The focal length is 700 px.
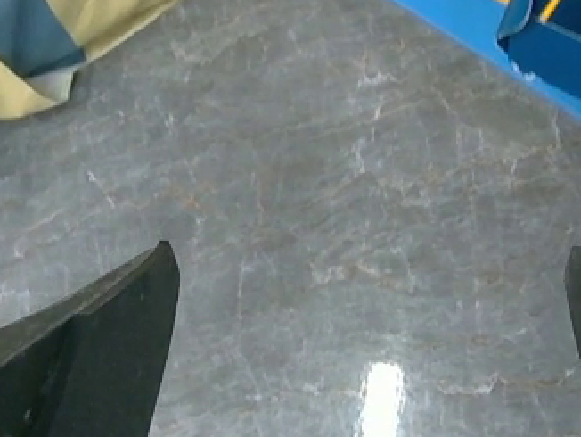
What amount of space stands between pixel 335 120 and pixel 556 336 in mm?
232

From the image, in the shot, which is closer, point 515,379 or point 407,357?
point 515,379

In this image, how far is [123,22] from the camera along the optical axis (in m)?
0.653

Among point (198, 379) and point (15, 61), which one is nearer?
point (198, 379)

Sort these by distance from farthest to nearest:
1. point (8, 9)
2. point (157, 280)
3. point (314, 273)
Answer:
point (8, 9), point (314, 273), point (157, 280)

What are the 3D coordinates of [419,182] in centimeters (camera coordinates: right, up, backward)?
(9.4, 2.6, -50.1)

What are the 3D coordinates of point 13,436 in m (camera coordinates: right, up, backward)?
(-0.033, -0.026, -0.090)

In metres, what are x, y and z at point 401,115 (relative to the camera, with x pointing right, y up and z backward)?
(0.085, 0.079, -0.521)

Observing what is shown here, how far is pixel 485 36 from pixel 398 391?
10.28 inches

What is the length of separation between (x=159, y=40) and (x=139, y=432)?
1.855 feet

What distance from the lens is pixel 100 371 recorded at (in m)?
0.115

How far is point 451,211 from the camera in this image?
485mm

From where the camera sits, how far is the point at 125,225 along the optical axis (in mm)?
617

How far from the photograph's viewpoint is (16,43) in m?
0.609

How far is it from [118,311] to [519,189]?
1.286 ft

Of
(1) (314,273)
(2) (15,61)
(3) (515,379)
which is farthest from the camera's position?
(2) (15,61)

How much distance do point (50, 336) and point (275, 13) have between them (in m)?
0.534

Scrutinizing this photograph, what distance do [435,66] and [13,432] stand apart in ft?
1.548

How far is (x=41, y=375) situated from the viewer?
0.097 metres

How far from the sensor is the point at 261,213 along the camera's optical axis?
0.558 metres

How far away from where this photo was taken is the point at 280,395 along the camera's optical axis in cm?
51.4

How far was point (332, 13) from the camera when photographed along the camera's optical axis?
57.3 cm

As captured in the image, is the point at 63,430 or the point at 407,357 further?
the point at 407,357
